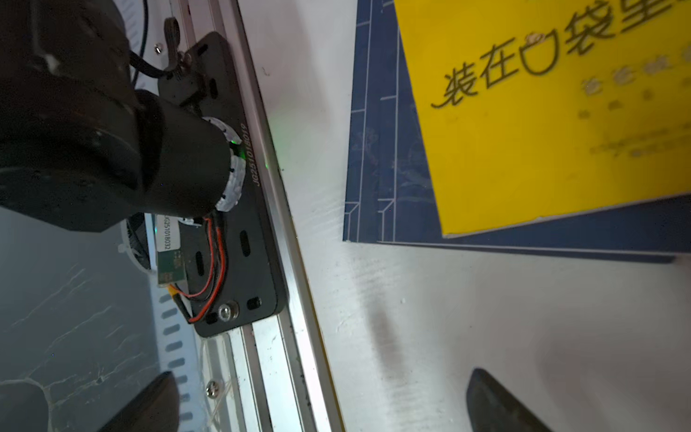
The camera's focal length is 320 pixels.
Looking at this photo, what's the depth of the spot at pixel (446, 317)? The range from the camera to the spot at pixel (446, 317) is 6.3 inches.
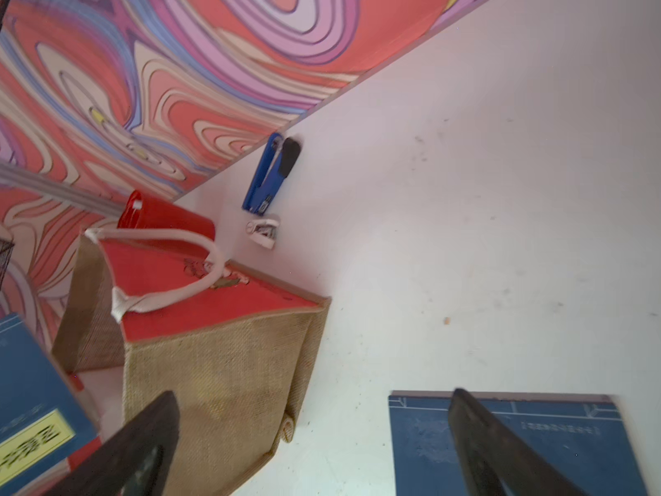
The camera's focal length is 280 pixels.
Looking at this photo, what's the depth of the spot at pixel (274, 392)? The range from the camera to the spot at pixel (274, 392) is 12.9 inches.
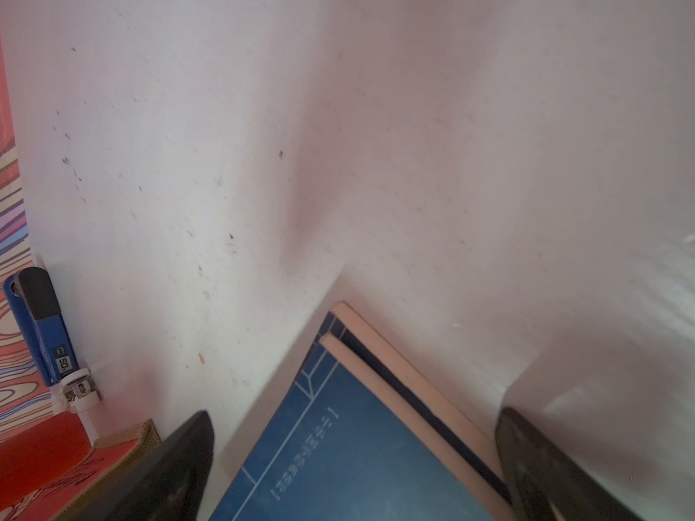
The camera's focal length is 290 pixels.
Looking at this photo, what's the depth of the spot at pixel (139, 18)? The range from the camera to the spot at pixel (139, 18) is 6.4 inches.
